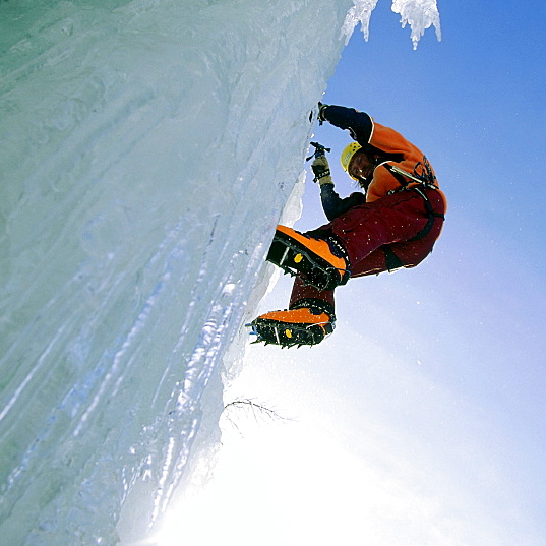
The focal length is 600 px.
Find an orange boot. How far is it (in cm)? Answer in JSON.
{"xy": [294, 325], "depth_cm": 205.9}
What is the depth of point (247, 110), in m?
1.41
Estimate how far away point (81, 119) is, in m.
1.18
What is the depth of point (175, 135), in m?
1.24
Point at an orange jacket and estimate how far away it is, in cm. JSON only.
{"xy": [382, 146], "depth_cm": 228.2}
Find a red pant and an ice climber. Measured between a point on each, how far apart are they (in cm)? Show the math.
Red pant: pixel (377, 235), depth ≈ 203.3 cm
Ice climber: pixel (354, 226), depth ≈ 201.0 cm
Offset across the image ≈ 8.7 cm
Depth offset = 203.3 - 201.0 = 2.3 cm
Total distance = √(offset across the image² + depth offset²) = √(8.7² + 2.3²) = 9.0 cm
